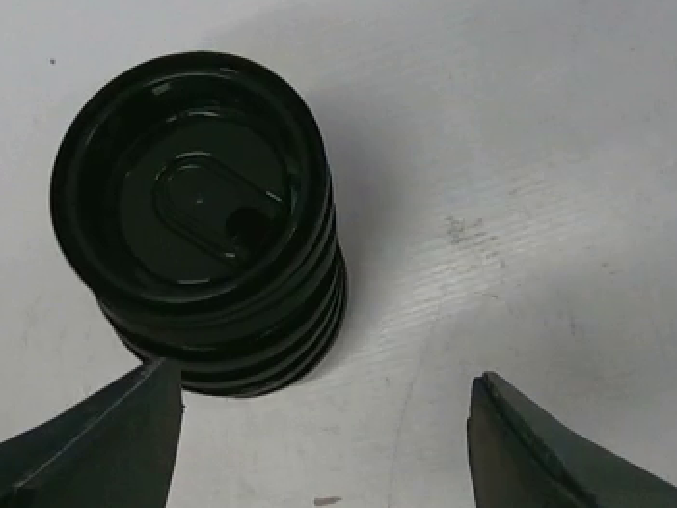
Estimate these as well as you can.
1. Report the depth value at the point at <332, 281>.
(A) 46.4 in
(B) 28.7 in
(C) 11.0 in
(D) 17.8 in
(C)
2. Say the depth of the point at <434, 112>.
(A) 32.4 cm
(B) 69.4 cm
(A)
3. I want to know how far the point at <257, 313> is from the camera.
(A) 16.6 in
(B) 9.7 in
(B)
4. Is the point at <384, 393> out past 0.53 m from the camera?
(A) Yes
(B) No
(B)
